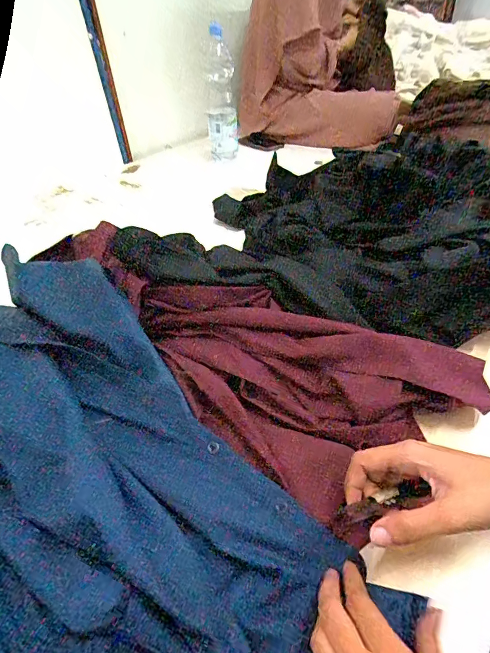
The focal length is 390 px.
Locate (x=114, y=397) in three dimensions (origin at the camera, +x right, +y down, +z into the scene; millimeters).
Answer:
(-139, 75, 412)

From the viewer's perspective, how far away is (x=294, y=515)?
0.345m

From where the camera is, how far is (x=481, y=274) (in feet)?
1.976

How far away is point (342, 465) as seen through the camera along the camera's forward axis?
370 millimetres

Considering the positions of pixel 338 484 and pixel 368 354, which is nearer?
pixel 338 484

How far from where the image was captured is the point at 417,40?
1.636 m

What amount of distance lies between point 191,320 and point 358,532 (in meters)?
0.281

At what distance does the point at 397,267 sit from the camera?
639 mm

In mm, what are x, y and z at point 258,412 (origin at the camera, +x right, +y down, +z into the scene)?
(14, 90, 405)

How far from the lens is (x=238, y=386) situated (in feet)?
1.393

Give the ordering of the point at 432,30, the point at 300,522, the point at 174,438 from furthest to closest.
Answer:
the point at 432,30 → the point at 174,438 → the point at 300,522

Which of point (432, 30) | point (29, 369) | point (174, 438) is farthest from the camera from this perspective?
point (432, 30)

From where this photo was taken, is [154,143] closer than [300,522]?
No

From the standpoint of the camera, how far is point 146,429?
15.42 inches

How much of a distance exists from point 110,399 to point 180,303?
5.55 inches

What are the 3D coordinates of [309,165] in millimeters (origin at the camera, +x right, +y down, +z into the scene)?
(197, -495, 1191)

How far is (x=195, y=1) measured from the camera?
3.346 ft

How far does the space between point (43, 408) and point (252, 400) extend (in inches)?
8.62

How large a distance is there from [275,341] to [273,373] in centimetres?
3.8

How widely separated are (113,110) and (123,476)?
44.68 inches

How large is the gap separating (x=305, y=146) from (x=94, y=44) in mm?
646

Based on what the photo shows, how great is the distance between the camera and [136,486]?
14.14 inches

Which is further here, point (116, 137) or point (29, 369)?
point (116, 137)
